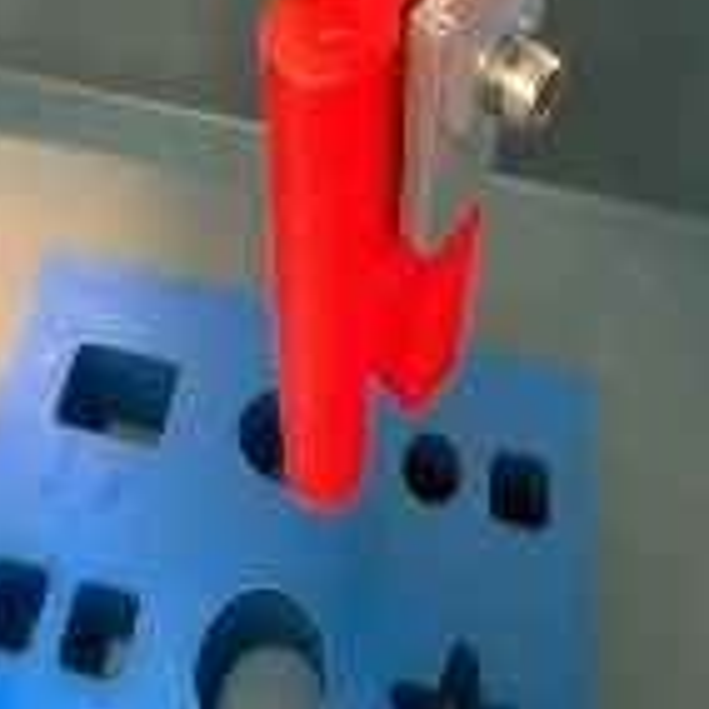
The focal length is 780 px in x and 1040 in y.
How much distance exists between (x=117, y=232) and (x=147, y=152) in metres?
0.043

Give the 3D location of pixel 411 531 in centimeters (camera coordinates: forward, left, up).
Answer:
(28.2, -2.1, -4.7)

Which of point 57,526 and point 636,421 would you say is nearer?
point 57,526

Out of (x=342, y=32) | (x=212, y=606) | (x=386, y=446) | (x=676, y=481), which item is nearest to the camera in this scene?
(x=342, y=32)

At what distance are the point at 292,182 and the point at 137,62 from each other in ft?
1.060

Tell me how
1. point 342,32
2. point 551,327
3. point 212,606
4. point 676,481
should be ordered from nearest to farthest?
point 342,32 → point 212,606 → point 676,481 → point 551,327

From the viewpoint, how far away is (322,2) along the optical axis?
0.123 metres

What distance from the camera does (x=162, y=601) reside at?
0.267 metres

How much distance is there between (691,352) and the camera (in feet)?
1.237

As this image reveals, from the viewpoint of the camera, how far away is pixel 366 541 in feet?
0.917

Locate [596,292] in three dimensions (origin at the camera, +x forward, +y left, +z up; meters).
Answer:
(0.390, -0.121, 0.024)

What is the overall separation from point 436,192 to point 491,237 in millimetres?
276

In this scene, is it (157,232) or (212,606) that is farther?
(157,232)

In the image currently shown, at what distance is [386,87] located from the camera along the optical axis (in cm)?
12.1

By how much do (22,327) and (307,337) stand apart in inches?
7.87

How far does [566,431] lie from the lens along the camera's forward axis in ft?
0.988

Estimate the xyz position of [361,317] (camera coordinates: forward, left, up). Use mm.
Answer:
(150, -1, 5)

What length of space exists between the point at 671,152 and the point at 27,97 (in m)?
0.348

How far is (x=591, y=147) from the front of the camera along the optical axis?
0.400 meters

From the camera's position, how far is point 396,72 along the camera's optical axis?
12.1 cm

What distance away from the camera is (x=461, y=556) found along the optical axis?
27.9 cm

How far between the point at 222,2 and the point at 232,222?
0.274ft
